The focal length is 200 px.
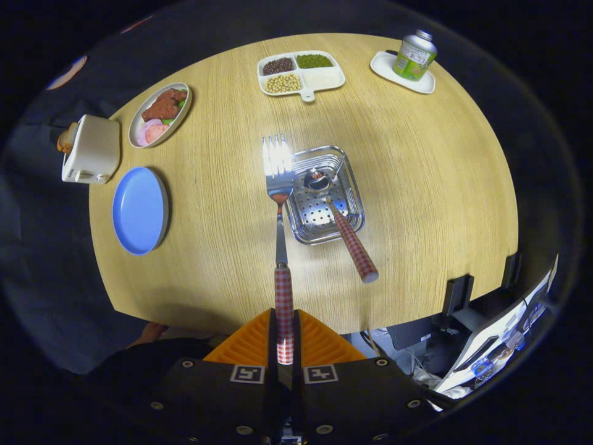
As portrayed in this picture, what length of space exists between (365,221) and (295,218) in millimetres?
101

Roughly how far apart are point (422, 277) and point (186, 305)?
1.488ft

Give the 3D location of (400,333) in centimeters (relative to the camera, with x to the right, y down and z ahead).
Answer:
(37.8, 44.3, 54.5)

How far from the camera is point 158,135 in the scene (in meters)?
0.328

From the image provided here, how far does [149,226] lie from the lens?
13.51 inches

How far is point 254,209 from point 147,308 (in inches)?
17.13

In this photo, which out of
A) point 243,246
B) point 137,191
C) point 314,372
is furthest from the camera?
point 137,191

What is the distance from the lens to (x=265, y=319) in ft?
0.380

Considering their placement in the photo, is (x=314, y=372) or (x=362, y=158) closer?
(x=314, y=372)

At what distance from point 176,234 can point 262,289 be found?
0.663ft

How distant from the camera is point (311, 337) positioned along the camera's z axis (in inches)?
3.76

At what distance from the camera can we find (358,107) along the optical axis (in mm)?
271

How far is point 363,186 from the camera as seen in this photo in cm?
27.9

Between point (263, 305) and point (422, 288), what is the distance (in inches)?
10.63

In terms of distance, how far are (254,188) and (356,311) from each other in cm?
27.9

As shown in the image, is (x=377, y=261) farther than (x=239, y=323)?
No

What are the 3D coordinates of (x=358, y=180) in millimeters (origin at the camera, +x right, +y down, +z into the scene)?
(90, -71, 279)

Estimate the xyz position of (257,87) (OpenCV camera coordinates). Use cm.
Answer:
(-7.0, -29.9, 30.0)

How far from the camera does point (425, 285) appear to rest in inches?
10.56

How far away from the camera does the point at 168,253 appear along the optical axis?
13.63 inches

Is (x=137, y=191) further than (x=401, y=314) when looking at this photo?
Yes

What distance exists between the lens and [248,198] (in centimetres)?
30.9

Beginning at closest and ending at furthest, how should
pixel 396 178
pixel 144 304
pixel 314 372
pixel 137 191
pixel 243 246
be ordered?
pixel 314 372 < pixel 396 178 < pixel 243 246 < pixel 137 191 < pixel 144 304
